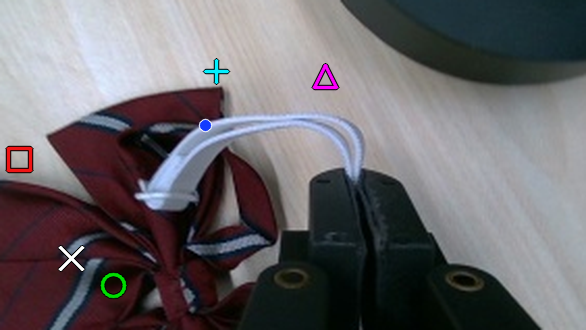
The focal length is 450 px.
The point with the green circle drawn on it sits 15.2cm from the camera.
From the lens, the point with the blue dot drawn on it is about 14.2cm away.
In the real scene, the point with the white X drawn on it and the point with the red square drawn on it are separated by 4.1cm, point to point.
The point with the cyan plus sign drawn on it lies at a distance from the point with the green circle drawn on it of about 8.1cm.
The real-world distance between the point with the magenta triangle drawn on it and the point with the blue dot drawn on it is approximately 4.6cm.
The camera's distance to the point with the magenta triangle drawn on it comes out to 15.9cm.
